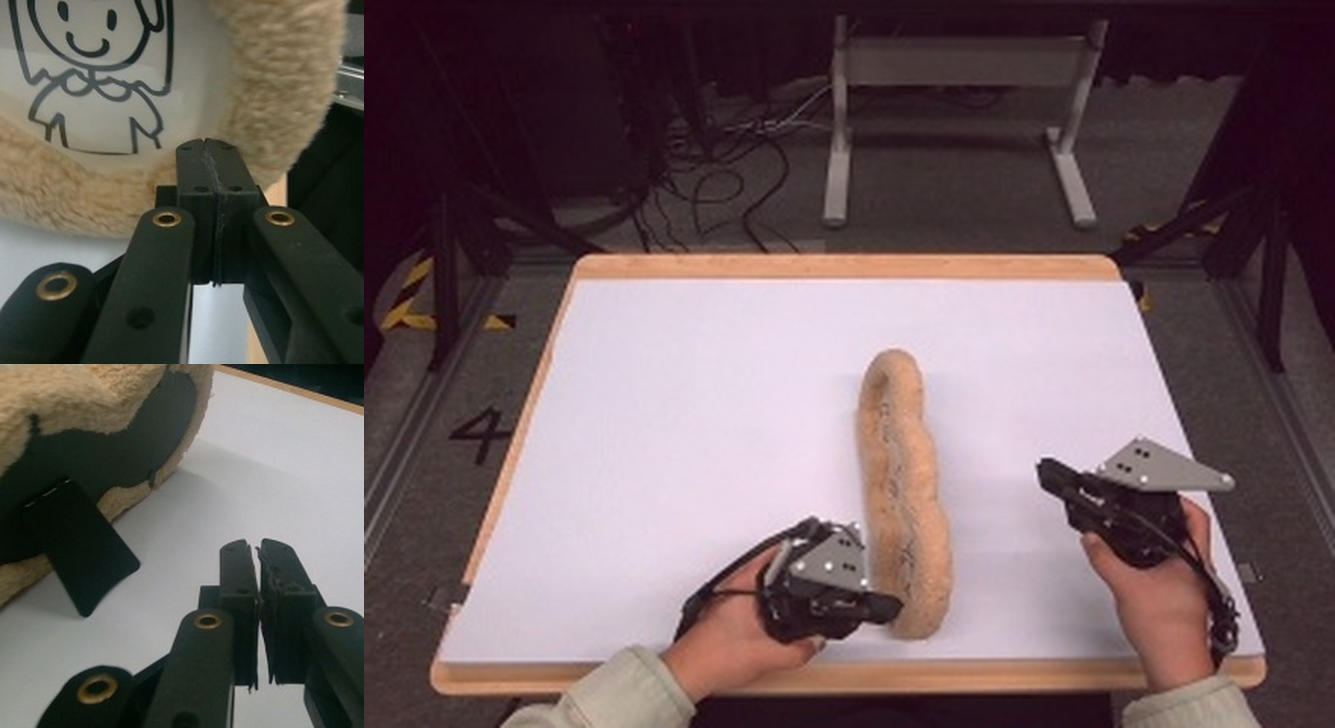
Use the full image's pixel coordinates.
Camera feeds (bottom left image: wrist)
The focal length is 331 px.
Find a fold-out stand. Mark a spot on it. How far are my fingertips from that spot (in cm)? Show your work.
Where the fingertips would meet: at (251, 565), depth ≈ 11.2 cm
Fold-out stand: at (82, 553), depth ≈ 20.8 cm
Forward = object depth - fingertip depth = 20.8 - 11.2 = 9.6 cm
Right of the fingertips ≈ -9.9 cm
Down from the fingertips ≈ -0.2 cm
Total distance = sqrt(forward^2 + right^2 + down^2) = sqrt(9.6^2 + (-9.9)^2 + (-0.2)^2) = 13.8 cm
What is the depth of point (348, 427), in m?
0.386
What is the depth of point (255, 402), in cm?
41.8
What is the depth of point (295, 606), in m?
0.077
